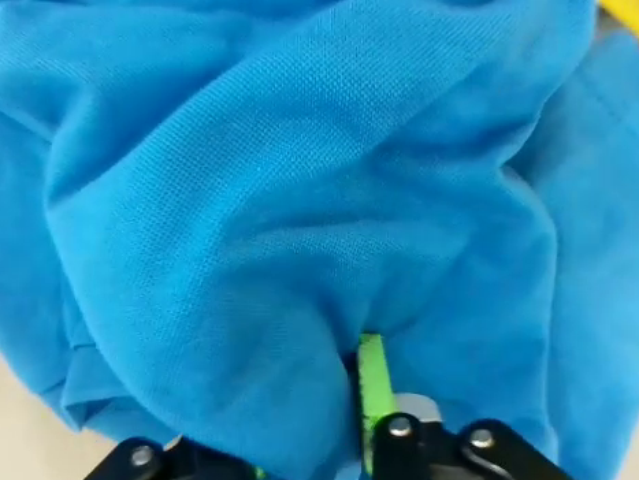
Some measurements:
### Could you estimate how far point (151,47) is from the camera?
Point (151,47) sits 108 mm from the camera.

### Could you work out the distance between point (255,145) and point (151,47)?
In the real scene, point (255,145) and point (151,47) are separated by 40 mm, point to point.

### Estimate, in the real 3D scene, the distance from point (12,469) to point (33,428).
The direct distance between point (12,469) and point (33,428) works out to 40 mm.

### Tell me how much more distant point (44,406) is than point (59,305).
The range offset of point (44,406) beyond point (59,305) is 37 mm.

### What is the distance between point (59,305) and point (312,74), measured point to point?
Point (312,74) lies at a distance from point (59,305) of about 115 mm.

### Point (255,145) vs point (12,469): is the first one nearer the camera?
Yes.

### depth of point (33,428)
Seen from the camera, point (33,428) lies at a depth of 191 mm.

